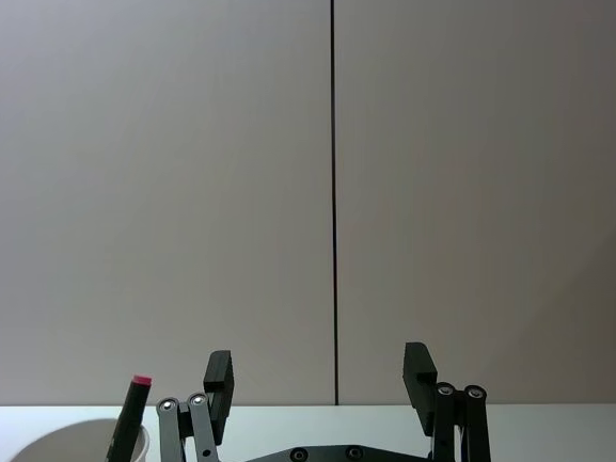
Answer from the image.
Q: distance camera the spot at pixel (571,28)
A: 452 millimetres
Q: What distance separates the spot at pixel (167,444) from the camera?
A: 137 millimetres
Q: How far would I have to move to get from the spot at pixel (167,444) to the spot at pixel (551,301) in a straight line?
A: 495 millimetres
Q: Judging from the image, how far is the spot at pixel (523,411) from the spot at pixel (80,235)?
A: 586 millimetres
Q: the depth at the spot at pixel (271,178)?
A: 495 millimetres
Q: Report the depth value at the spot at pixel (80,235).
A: 512 millimetres
